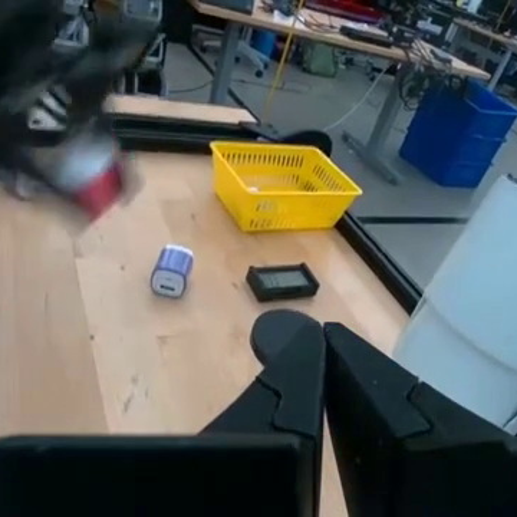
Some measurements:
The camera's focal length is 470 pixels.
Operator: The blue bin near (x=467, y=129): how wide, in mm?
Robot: 587
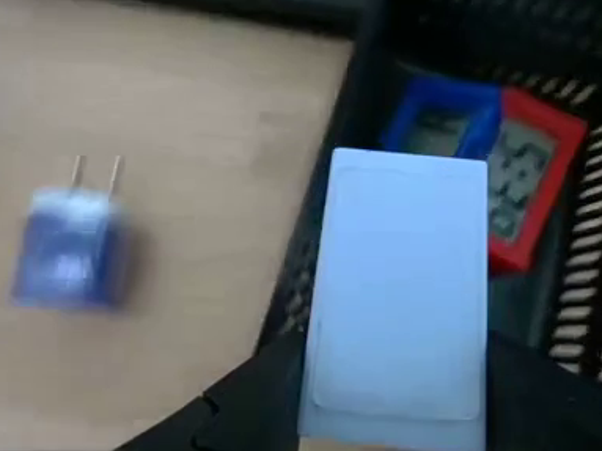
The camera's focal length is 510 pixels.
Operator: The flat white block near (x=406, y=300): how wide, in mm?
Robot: 33
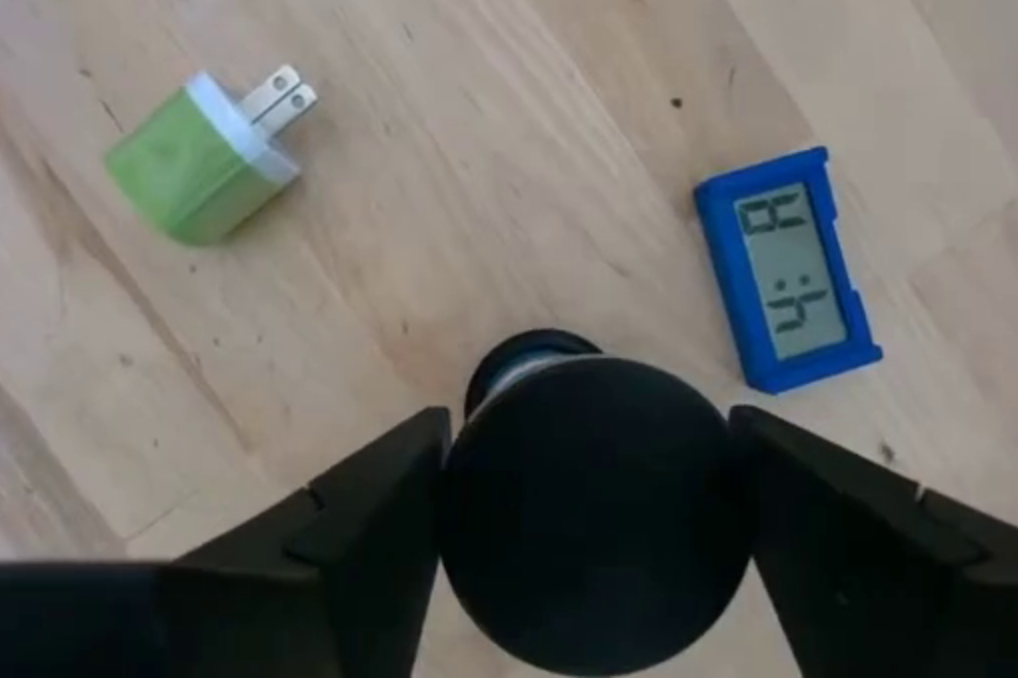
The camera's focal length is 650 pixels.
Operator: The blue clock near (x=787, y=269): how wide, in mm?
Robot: 35
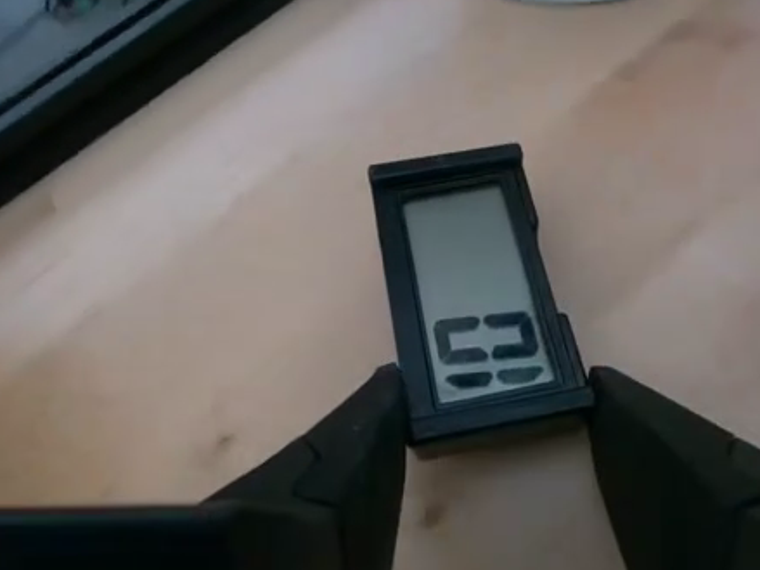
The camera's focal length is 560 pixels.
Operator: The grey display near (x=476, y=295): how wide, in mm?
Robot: 30
